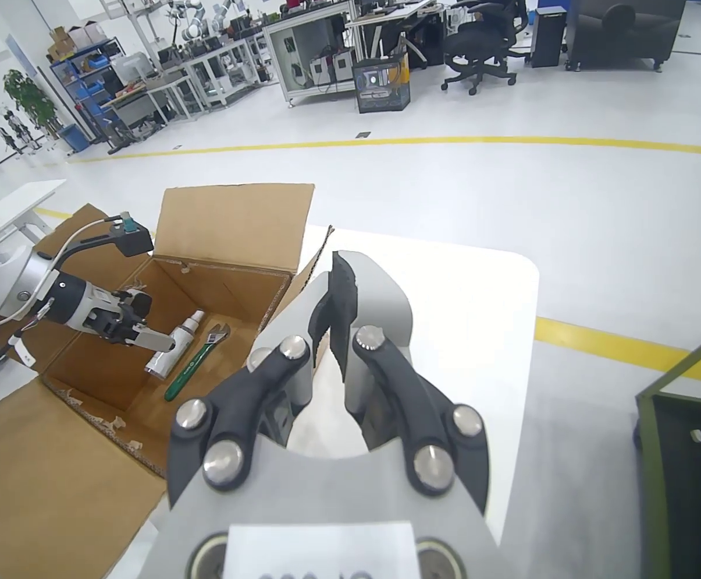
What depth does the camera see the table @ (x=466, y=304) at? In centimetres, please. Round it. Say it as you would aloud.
Forty-five centimetres.
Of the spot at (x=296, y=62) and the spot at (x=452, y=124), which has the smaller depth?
The spot at (x=452, y=124).
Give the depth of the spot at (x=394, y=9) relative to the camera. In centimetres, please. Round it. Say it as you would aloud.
Two hundred thirty-nine centimetres.
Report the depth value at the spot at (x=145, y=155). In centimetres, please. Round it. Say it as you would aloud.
Three hundred forty-eight centimetres.
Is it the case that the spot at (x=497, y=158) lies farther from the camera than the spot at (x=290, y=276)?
Yep.
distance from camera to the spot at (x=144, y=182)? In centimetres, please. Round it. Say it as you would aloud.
Two hundred eighty-six centimetres.
